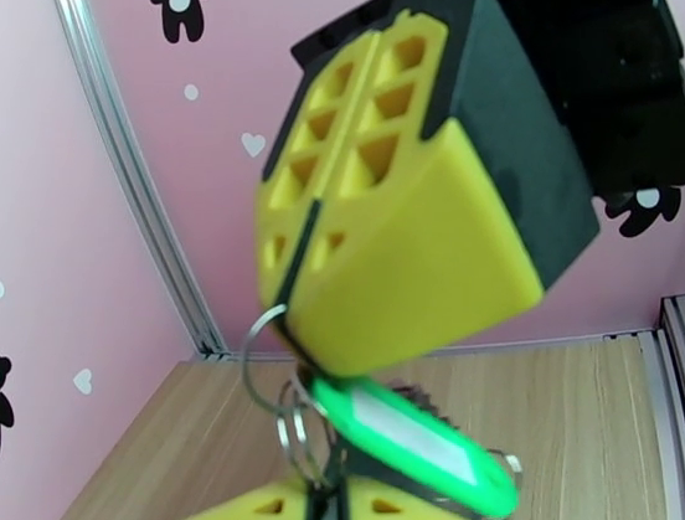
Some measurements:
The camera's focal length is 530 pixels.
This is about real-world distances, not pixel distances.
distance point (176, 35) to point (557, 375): 66 cm
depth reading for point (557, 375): 56 cm
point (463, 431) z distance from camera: 54 cm
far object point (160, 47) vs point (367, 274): point (160, 47)
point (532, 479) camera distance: 45 cm
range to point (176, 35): 65 cm
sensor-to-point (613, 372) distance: 53 cm
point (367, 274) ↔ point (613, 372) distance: 57 cm
